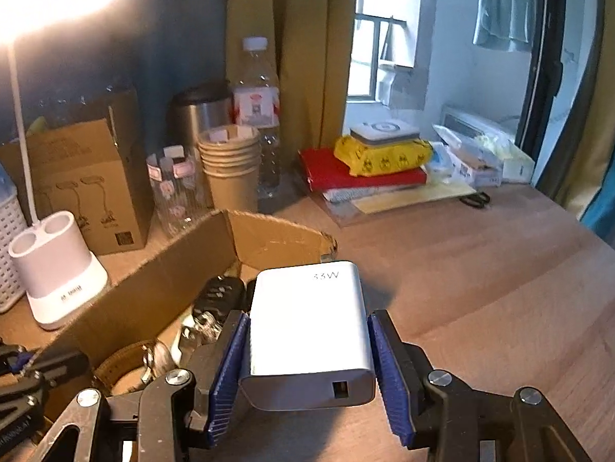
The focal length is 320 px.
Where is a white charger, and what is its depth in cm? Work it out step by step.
Pixel: (310, 334)
Edge pixels: (247, 343), (369, 331)
Span in the image = sqrt((369 - 247)^2 + (343 - 331)^2) = 123 px
Actual span: about 4.3 cm
Distance from the camera = focal length * actual span / span in the image = 320 * 4.3 / 123 = 11.2 cm
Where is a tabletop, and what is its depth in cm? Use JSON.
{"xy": [492, 309], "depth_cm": 28.1}
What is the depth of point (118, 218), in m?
0.321
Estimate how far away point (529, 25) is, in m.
1.050
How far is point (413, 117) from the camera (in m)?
2.164
